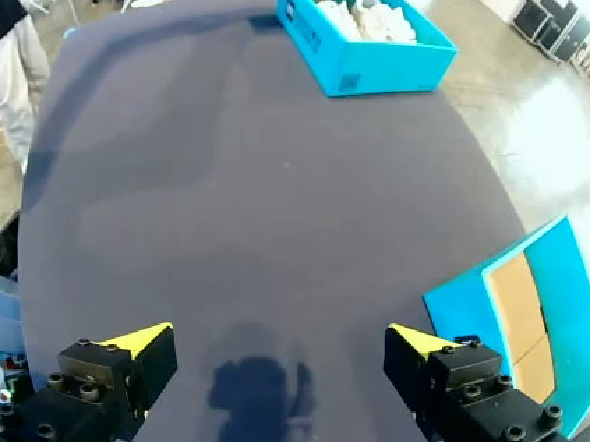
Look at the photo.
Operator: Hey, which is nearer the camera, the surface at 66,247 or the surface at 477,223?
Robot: surface at 66,247
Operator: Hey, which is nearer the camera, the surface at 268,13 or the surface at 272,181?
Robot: surface at 272,181
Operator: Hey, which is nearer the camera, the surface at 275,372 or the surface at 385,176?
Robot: surface at 275,372
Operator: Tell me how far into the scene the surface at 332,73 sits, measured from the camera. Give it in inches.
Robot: 19.8
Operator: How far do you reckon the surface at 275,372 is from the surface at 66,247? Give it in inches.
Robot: 14.9
